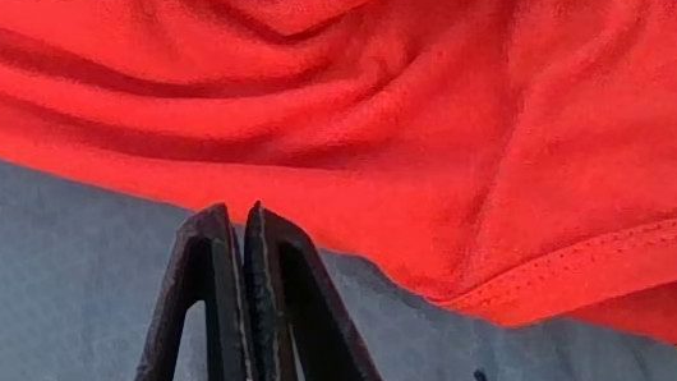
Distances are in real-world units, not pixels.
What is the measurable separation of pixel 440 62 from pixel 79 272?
150 millimetres

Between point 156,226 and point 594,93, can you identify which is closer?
point 594,93

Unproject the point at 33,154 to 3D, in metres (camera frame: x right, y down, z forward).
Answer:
(-0.103, -0.013, 0.266)

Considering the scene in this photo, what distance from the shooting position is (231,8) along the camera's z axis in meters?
0.25

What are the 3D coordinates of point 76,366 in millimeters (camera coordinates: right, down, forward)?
(-100, 67, 298)

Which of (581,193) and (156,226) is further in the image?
(156,226)

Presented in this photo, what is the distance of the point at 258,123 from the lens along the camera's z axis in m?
0.24

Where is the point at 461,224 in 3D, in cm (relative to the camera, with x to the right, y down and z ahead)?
(2.9, 0.9, 21.4)

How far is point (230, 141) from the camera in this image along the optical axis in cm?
24.9

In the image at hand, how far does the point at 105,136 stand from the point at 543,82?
0.14m

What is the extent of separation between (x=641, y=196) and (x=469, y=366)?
0.07 meters

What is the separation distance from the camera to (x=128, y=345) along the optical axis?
0.28 metres

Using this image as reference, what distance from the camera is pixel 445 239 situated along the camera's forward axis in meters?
0.21

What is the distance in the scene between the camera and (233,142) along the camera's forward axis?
24.9cm

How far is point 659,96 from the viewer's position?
0.20 metres

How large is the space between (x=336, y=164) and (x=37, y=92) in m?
0.11

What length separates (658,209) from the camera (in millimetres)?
196

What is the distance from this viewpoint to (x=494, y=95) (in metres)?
0.22

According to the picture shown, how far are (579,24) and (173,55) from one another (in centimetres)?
11.4

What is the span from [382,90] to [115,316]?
0.13m

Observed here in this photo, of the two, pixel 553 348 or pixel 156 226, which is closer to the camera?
pixel 553 348
